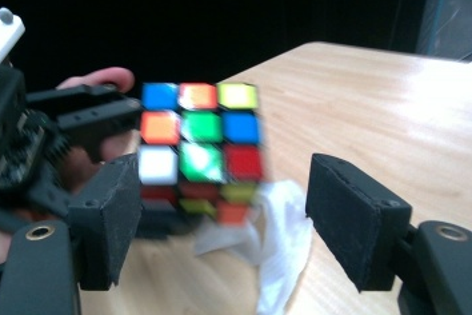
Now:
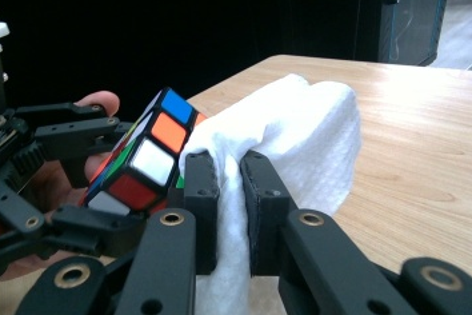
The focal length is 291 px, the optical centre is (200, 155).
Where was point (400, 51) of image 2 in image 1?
[442, 43]
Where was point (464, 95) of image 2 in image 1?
out of view
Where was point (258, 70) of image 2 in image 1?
[291, 57]
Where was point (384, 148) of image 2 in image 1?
[438, 158]
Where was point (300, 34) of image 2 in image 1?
[333, 20]
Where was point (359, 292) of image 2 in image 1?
on the gripper
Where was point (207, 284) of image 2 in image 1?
out of view
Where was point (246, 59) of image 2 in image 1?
[272, 44]
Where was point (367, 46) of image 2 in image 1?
[405, 37]
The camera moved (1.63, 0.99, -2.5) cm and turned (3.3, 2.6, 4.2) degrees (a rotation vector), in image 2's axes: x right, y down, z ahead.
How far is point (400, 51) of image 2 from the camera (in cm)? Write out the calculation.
Same point in image 1: (442, 43)
Lens distortion: small
Without the rotation = (442, 43) rotated by (-3.3, -2.6, -4.2) degrees = (408, 49)
Parallax in x = 408 − 400 = 8 px, too small to triangulate
Depth by eye ≈ 149.0 cm
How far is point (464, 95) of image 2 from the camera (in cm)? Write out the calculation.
Same point in image 1: out of view, so can't triangulate
Depth by eye ≈ 33.8 cm
